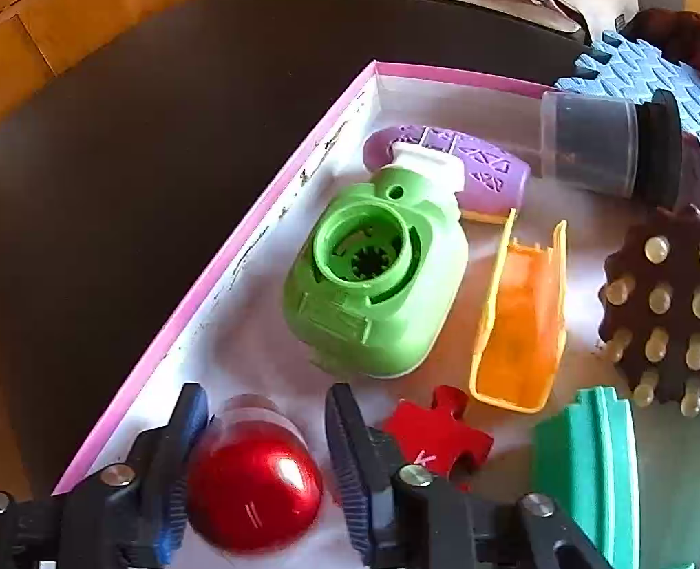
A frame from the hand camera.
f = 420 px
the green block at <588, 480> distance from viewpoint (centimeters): 8.2
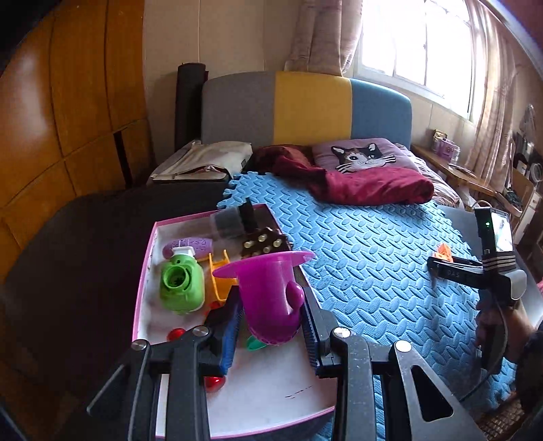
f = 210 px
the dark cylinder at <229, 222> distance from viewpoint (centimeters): 28.8
